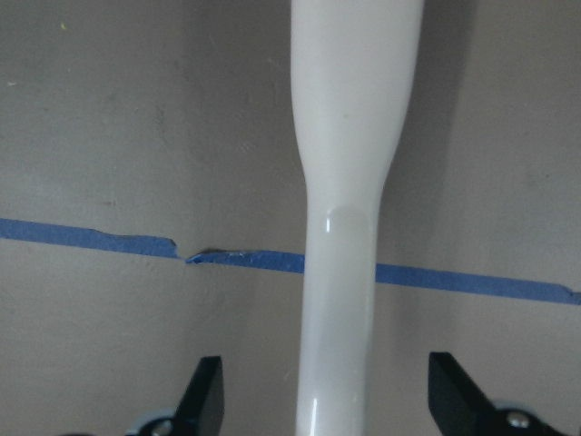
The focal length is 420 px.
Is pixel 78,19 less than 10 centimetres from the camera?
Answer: No
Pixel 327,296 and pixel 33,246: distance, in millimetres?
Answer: 149 millimetres
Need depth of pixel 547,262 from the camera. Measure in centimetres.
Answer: 19.8 centimetres
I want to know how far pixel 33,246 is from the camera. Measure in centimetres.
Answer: 19.9 centimetres
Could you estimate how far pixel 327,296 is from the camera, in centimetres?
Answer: 13.6 centimetres
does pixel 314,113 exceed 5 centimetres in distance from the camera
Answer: Yes
